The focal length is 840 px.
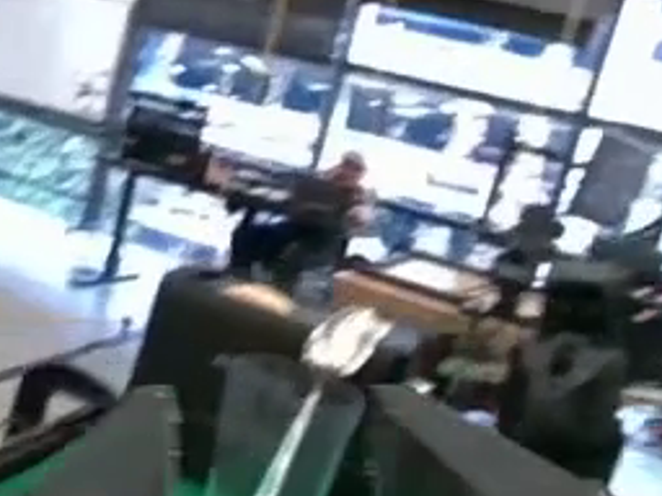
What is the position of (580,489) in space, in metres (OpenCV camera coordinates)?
(0.022, 0.022, 0.079)

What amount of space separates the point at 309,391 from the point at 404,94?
416.3 cm

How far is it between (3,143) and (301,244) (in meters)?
2.167

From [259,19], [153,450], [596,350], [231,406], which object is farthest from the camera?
[259,19]

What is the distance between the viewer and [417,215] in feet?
14.963

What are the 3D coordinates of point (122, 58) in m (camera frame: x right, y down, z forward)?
(-1.246, -1.131, 4.894)

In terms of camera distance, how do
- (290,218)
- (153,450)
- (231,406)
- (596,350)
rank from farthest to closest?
(290,218) → (596,350) → (231,406) → (153,450)

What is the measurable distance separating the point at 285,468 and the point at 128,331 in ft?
12.179

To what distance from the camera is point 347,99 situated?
464.9cm

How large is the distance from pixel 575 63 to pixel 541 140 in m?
0.412

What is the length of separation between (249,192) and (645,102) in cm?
197.8

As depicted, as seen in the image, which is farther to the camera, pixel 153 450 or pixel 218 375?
pixel 218 375

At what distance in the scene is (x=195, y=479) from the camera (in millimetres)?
678

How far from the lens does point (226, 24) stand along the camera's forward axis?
15.746ft

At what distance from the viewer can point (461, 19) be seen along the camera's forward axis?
456.6cm

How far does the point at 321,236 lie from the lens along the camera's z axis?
4205mm

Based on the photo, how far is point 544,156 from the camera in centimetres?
447.8

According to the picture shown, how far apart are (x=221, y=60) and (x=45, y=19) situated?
3.859 ft

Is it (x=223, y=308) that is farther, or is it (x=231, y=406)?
(x=223, y=308)

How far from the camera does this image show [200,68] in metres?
4.811

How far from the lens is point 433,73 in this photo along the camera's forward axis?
180.60 inches

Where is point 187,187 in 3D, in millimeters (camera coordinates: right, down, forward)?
(-773, -322, 4409)

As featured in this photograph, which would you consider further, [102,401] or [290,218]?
[290,218]
